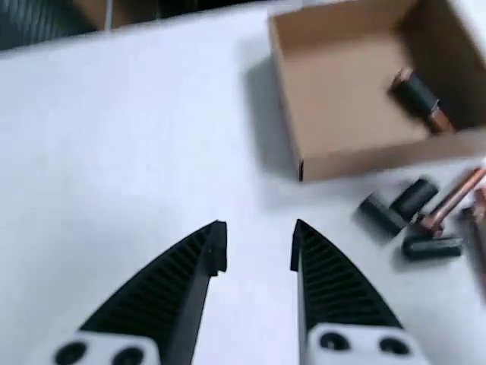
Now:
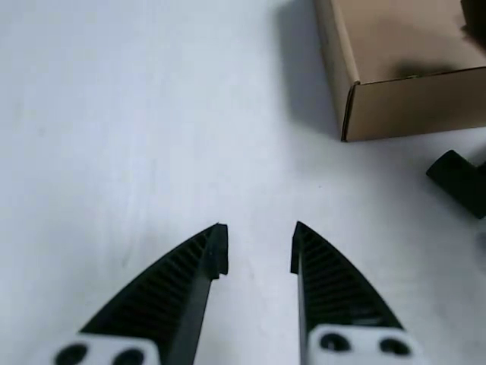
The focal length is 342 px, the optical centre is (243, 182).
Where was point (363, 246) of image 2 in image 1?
hidden
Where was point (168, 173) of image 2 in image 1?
[172, 209]
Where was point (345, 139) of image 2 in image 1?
[301, 181]
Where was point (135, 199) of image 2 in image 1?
[149, 231]
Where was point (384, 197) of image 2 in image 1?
[328, 225]
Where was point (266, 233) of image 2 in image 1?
[247, 254]
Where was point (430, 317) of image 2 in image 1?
hidden
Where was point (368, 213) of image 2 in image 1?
hidden
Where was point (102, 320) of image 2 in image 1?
on the gripper
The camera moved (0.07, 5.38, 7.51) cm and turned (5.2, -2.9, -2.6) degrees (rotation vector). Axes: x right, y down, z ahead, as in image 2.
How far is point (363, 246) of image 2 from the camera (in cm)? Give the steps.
Match in image 1: hidden, so can't triangulate
Depth by eye ~ 18.2 cm
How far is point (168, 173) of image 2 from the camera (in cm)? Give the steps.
Match in image 1: (172, 209)
Lens distortion: small
With the camera's turn undone = (172, 209) rotated by (-5.2, 2.9, 2.6) degrees = (187, 237)
Shift in y = 237 - 173 = 64 px
Pixels from centre = 237 - 182 = 55 px
Depth = (focal length * move down - pixels from centre * move ahead) / shift = (342 * 5.38 - 55 * 7.51) / 64 = (1839.96 - 413.05) / 64 = 1426.91 / 64 = 22.3 cm
